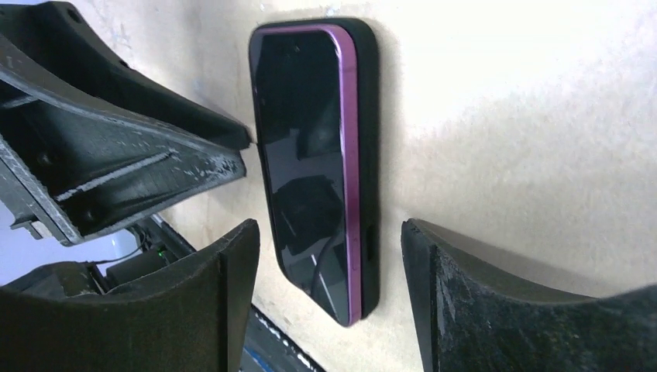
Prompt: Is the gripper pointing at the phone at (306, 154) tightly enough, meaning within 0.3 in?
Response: No

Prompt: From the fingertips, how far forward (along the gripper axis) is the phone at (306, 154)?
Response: 28 mm

